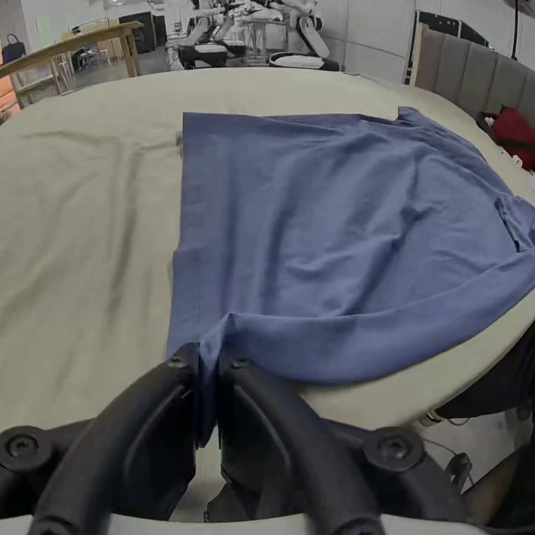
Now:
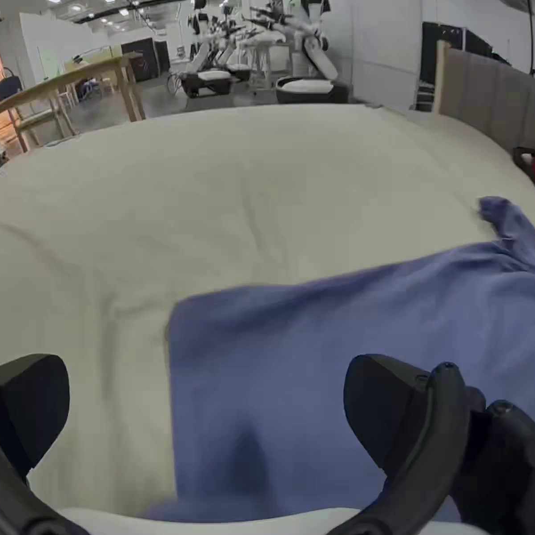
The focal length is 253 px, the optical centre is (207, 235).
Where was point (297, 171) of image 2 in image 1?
[267, 98]
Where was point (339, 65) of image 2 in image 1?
[332, 45]
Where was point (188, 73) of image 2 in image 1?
[185, 46]
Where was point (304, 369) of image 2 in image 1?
[256, 162]
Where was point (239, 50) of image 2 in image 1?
[237, 27]
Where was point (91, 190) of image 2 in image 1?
[110, 110]
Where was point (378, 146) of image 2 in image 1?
[338, 92]
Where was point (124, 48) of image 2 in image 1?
[122, 20]
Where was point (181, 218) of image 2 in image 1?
[181, 116]
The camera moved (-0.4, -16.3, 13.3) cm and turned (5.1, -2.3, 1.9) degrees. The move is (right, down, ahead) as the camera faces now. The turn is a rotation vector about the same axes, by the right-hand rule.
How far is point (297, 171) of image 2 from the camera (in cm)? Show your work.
In image 1: (267, 98)
Lens distortion: too large to triangulate
Depth by eye ≈ 40.5 cm
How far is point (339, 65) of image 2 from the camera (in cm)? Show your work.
In image 1: (332, 45)
Lens distortion: too large to triangulate
Depth by eye ≈ 255.2 cm
